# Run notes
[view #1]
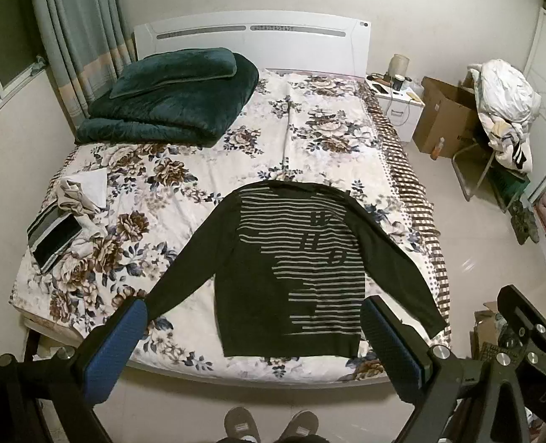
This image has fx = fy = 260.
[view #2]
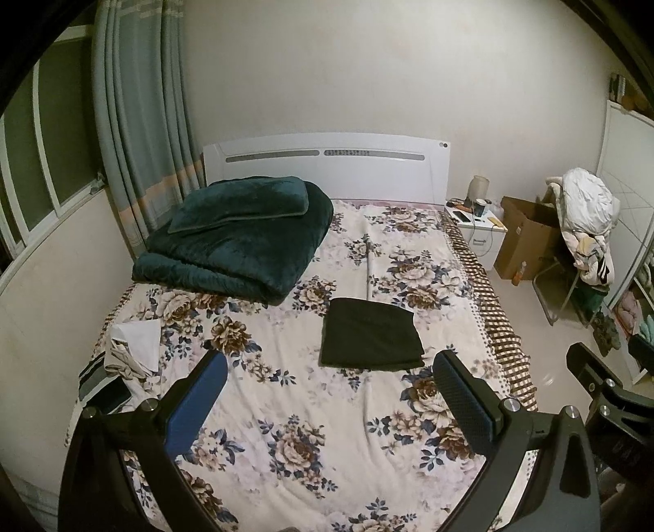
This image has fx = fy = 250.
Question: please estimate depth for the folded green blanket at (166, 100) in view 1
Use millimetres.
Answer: 987

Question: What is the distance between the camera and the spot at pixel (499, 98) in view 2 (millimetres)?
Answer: 1104

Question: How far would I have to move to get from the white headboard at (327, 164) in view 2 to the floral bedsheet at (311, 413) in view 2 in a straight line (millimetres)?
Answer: 1454

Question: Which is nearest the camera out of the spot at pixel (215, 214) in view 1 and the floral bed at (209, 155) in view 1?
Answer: spot at pixel (215, 214) in view 1

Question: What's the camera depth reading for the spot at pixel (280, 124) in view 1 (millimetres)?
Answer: 1151

